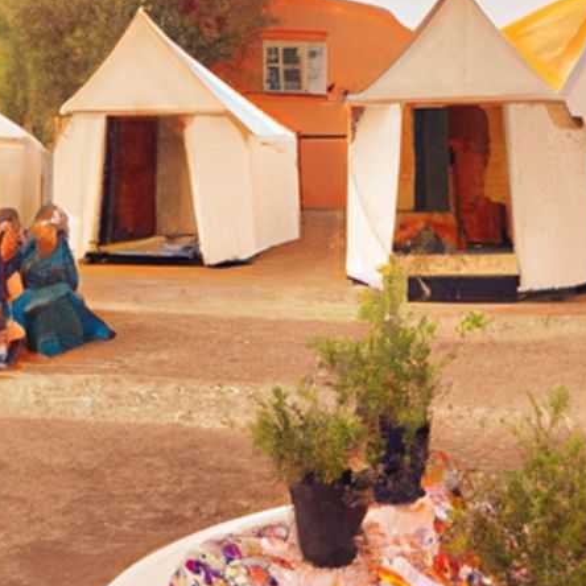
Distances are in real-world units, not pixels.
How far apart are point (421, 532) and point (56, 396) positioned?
13.7 ft

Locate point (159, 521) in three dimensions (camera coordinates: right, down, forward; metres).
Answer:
(-0.57, 0.98, 5.18)

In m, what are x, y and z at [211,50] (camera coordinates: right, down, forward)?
(-1.45, -4.34, 21.21)

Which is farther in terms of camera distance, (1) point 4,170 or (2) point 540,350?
(1) point 4,170

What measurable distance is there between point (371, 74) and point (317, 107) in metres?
1.78

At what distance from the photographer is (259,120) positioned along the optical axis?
15.3m

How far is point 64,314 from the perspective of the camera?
28.6ft

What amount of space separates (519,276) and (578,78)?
267 centimetres

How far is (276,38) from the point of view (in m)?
21.8

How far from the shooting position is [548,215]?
1113cm

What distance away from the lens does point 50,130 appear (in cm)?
2048

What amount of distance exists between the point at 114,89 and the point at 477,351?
22.0ft

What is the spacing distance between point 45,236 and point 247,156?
585 cm

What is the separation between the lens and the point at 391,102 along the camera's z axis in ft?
36.4

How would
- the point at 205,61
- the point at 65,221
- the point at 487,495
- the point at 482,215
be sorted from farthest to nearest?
the point at 205,61 > the point at 482,215 > the point at 65,221 > the point at 487,495

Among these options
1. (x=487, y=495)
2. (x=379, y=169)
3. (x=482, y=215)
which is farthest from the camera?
(x=482, y=215)

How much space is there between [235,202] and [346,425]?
10.6m

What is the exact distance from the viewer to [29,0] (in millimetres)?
20459

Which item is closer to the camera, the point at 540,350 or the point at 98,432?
the point at 98,432

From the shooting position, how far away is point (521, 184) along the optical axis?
11091mm

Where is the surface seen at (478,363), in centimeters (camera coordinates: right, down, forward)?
(132, 50, 840)

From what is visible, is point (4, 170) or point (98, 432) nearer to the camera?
point (98, 432)

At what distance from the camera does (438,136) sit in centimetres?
1380
